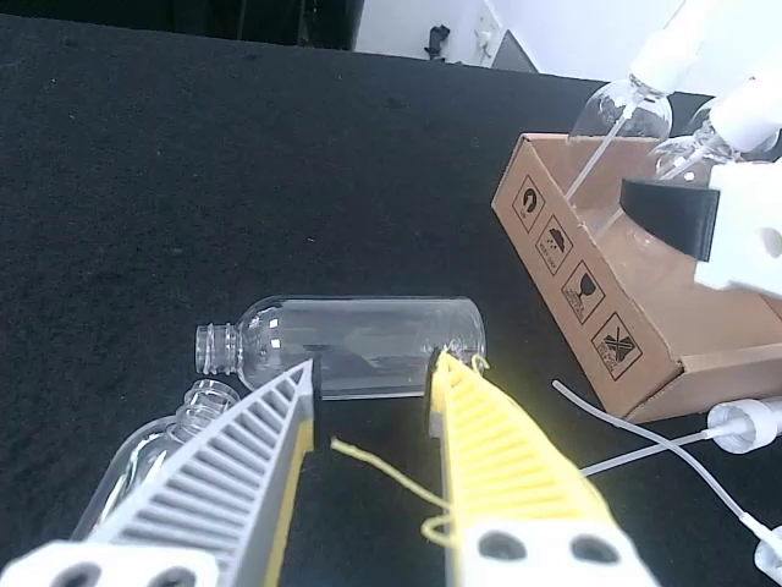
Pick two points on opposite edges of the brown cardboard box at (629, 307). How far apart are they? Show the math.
Actual size ≈ 17.7 cm
Edge pixels: (492, 202), (747, 397)
Size in pixels = √((747 - 492)² + (397 - 202)²) = 321 px
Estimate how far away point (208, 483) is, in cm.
9.0
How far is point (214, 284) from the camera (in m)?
0.26
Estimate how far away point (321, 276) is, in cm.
28.2
